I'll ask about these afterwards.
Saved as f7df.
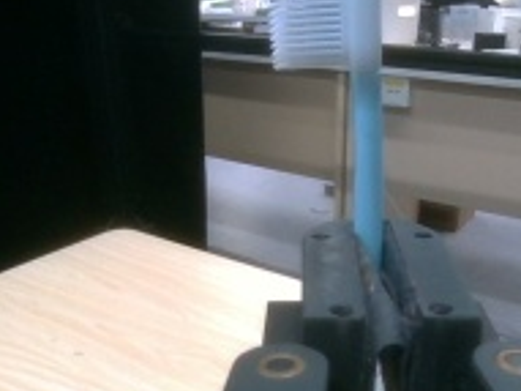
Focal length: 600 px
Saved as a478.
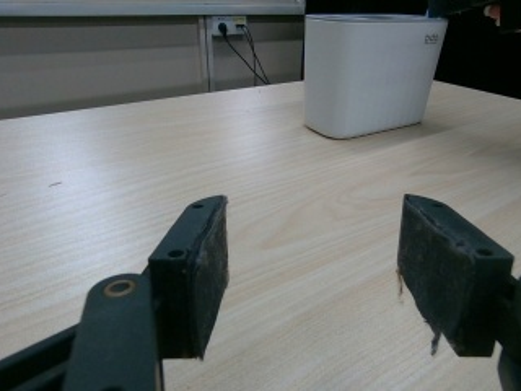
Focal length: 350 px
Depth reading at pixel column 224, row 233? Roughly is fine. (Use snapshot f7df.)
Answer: 2.3 meters
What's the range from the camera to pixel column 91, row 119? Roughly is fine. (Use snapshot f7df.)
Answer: 1.6 meters
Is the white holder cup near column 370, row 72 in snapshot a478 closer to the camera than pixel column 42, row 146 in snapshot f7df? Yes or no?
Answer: yes
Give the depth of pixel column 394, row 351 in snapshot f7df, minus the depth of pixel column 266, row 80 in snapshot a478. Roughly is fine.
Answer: -1.7 meters
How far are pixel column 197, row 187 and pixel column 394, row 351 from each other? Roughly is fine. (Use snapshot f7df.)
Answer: 1.5 meters
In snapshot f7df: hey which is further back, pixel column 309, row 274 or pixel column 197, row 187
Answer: pixel column 197, row 187
